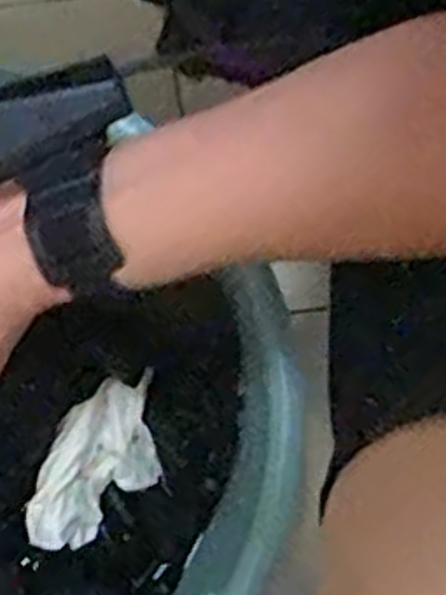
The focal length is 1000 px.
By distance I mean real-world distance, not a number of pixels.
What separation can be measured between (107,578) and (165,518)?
57 mm

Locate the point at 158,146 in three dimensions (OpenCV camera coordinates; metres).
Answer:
(-0.027, -0.062, 0.412)

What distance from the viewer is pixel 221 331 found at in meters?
0.666

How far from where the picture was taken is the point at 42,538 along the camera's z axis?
2.189ft

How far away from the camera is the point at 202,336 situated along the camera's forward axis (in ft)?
2.184

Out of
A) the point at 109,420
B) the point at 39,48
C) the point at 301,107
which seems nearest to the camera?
the point at 301,107

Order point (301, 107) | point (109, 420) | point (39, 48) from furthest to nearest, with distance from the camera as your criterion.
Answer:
point (39, 48), point (109, 420), point (301, 107)

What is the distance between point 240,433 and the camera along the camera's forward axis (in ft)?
2.299

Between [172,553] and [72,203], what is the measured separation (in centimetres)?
35.6

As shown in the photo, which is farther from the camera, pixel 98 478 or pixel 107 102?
pixel 98 478

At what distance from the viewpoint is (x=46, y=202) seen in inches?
16.36

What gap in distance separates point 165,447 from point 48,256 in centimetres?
30.9

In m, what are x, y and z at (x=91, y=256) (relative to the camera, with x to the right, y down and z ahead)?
(-0.055, -0.017, 0.418)

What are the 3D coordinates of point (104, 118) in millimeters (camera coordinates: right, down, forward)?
(-49, -73, 408)

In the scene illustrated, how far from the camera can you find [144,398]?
2.212 feet

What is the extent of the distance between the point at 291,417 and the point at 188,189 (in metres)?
0.252

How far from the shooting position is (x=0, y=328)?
0.434 m

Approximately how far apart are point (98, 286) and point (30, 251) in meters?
0.033

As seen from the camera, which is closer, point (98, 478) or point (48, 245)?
point (48, 245)

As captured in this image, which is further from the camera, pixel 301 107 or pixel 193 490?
pixel 193 490

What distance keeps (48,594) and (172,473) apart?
119 mm

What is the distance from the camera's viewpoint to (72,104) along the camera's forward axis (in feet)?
1.322

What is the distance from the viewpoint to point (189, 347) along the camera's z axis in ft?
2.189
